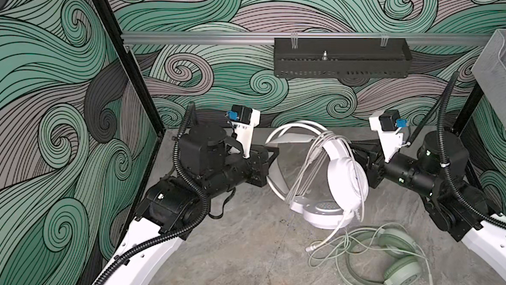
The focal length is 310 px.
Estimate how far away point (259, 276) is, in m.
0.87
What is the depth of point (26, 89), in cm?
65.8
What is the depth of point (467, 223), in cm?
48.2
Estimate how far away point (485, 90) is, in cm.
97.2
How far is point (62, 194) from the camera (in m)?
0.76
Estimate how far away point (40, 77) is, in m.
0.70
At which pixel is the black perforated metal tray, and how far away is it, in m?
(347, 60), 0.977 m
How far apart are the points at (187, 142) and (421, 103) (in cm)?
100.9
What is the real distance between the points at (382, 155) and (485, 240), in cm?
20.9
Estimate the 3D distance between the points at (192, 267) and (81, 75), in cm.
60.4
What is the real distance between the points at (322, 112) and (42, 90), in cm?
86.4
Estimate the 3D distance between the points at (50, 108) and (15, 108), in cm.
9.4
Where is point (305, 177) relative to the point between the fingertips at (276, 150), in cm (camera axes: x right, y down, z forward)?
5.9, 5.2, -7.8
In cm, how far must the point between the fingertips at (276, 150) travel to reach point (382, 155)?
21.8
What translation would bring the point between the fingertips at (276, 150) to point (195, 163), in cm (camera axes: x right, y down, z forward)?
-10.8, 2.1, -20.2
